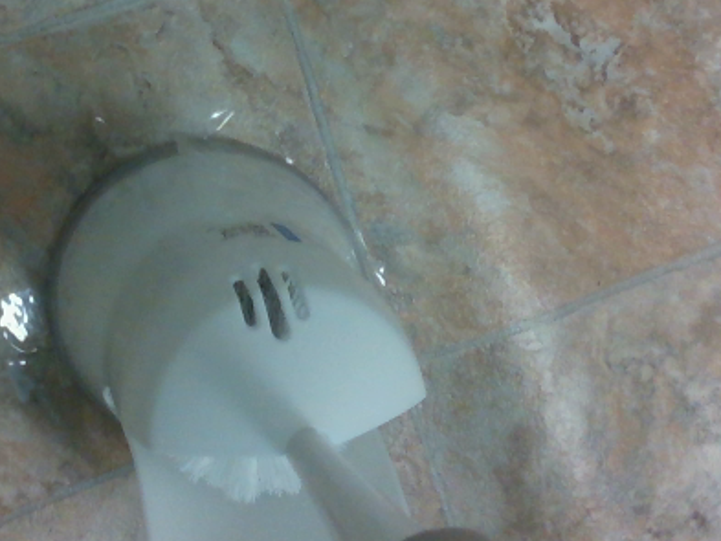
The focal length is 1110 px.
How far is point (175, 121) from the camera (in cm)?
49.4
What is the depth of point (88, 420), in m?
0.501
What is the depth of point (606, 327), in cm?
52.7
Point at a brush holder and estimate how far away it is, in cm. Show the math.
Location: (228, 309)
Endpoints: (122, 427), (392, 316)
Apparent size = sqrt((392 - 122)^2 + (427 - 316)^2) = 292 px
Physical size: about 9.1 cm
Depth = focal length * physical size / apparent size = 1110 * 9.1 / 292 = 34.6 cm
